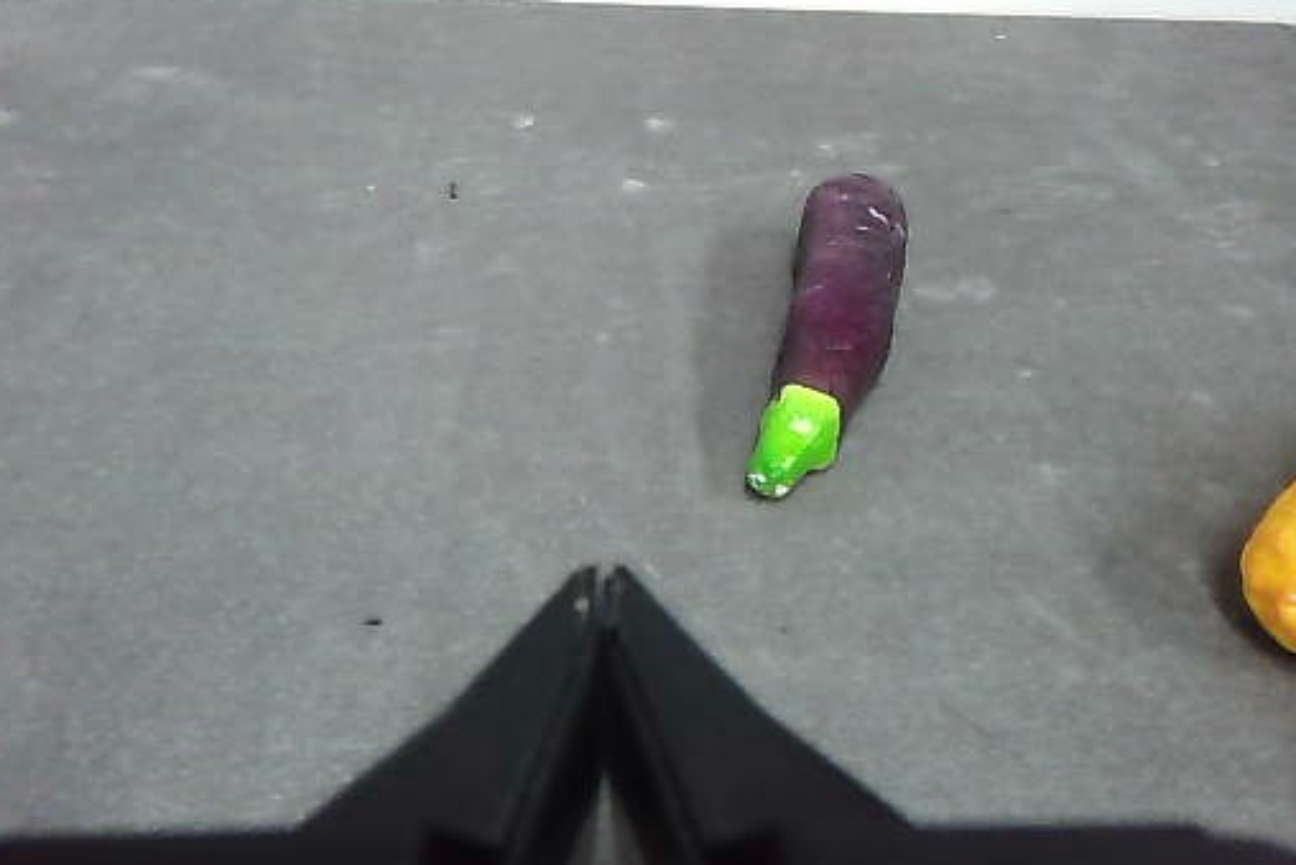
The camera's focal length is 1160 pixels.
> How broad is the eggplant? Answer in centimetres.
Around 3.3 cm, I'd say.
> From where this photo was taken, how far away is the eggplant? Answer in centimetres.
34.8 cm.
